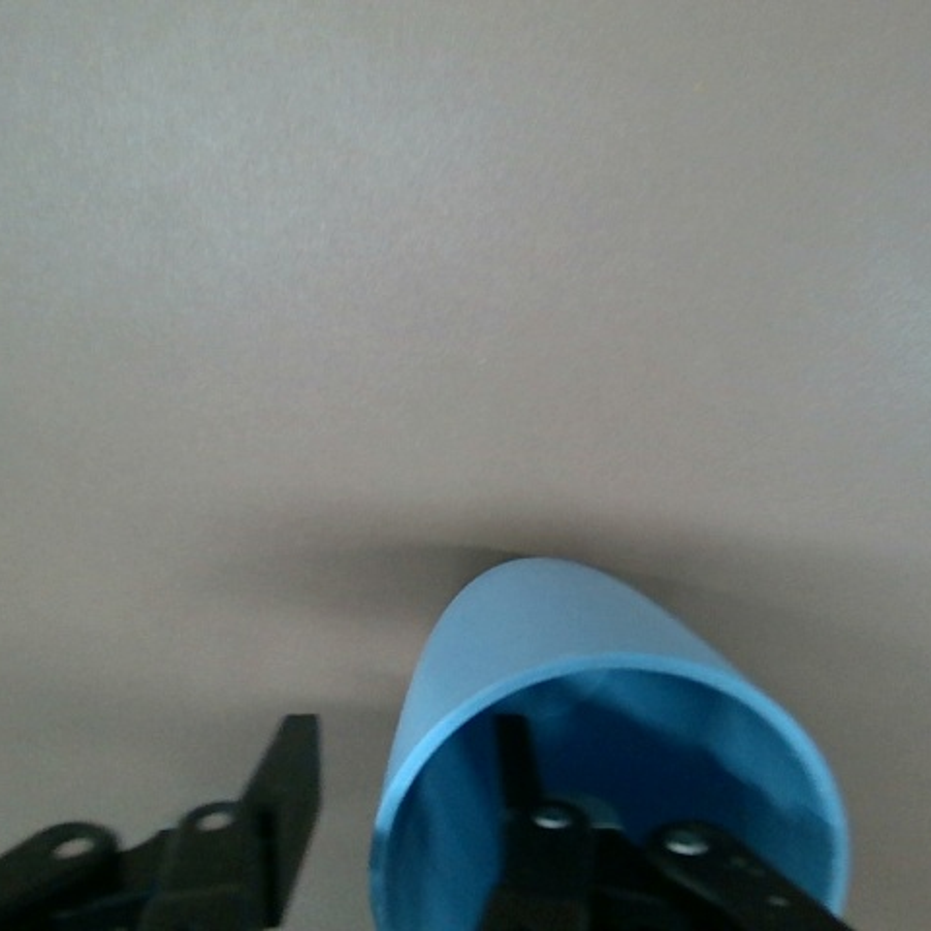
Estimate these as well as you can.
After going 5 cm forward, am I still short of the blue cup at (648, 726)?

no

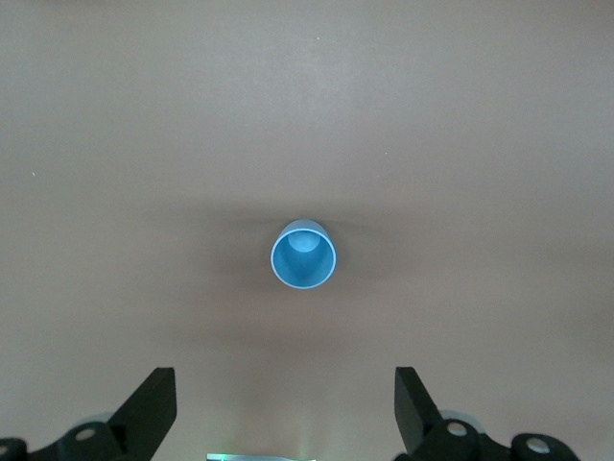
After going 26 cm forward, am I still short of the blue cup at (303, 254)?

yes

